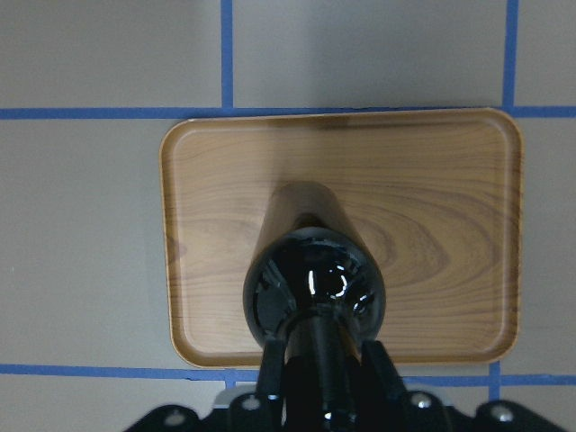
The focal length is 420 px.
**Question:** In this picture, how far from the camera is pixel (95, 72)?
**Answer:** About 37.0 cm

**Question:** In this image, is pixel (221, 116) over 78 cm away from the camera? True or false?
**Answer:** False

**Question:** Estimate the distance from the camera to pixel (232, 269).
**Answer:** About 38.0 cm

**Question:** is the camera less than 20 cm away from pixel (522, 290)
True or false?
**Answer:** False

**Question:** Check whether the distance from the camera to pixel (11, 82) is below 27 cm. True or false?
**Answer:** False

**Question:** Depth estimate for pixel (265, 168), please.
**Answer:** About 37.0 cm

